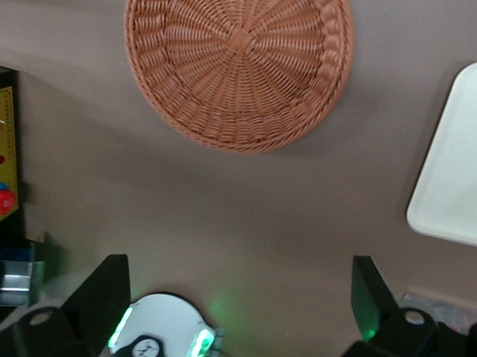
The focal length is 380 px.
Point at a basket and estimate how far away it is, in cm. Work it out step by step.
Pixel: (240, 26)
Edge pixels: (125, 32), (352, 32)
Span in pixels = 352 - 125 = 227 px
Physical span ≈ 28.8 cm
Depth = focal length × physical span / span in pixels = 380 × 28.8 / 227 = 48.2 cm
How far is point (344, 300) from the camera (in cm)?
66.0
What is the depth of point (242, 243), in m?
0.648
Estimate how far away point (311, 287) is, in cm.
66.0
